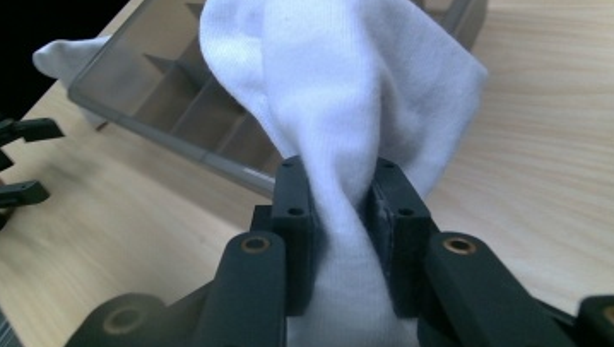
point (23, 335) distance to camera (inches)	12
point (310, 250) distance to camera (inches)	3
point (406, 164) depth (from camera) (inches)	5
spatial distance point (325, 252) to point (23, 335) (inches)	14
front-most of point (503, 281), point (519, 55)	point (503, 281)
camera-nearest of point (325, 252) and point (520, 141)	point (325, 252)
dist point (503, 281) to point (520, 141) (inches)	8
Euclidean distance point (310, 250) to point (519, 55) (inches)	10
